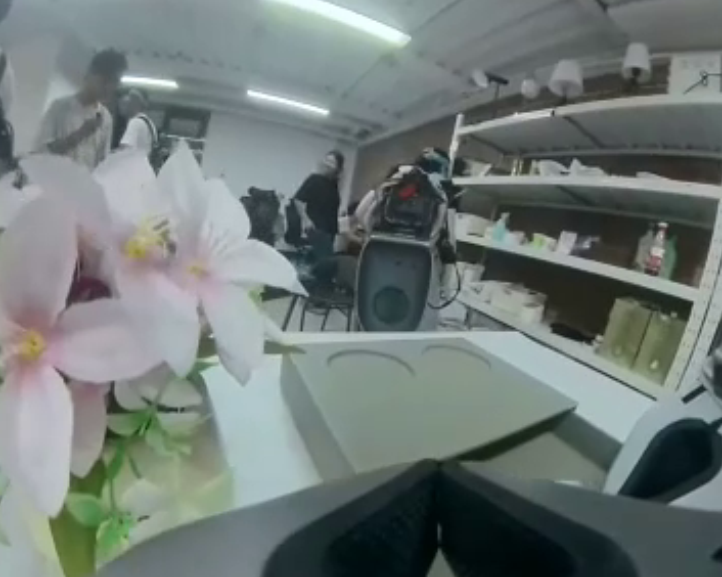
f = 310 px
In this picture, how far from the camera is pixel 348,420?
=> 19.4 cm
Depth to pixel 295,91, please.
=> 453.9 cm
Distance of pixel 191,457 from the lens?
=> 13.2 cm
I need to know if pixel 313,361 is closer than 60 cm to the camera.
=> yes
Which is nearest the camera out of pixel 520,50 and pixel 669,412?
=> pixel 669,412
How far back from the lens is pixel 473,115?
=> 317.1 cm
